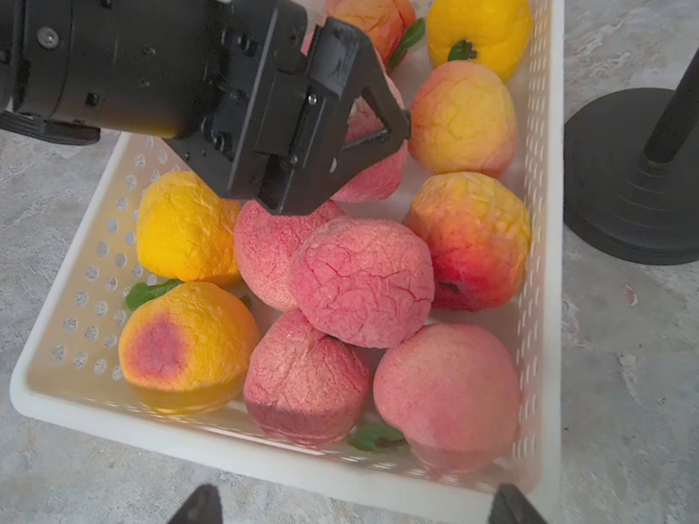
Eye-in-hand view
- Is the black stand at (664, 169) to the gripper's left or to its right?
- right
- Advance the TCP 80 mm along its approach direction: would it remain short of the black stand at (664, 169)? Reply YES or NO.
- YES
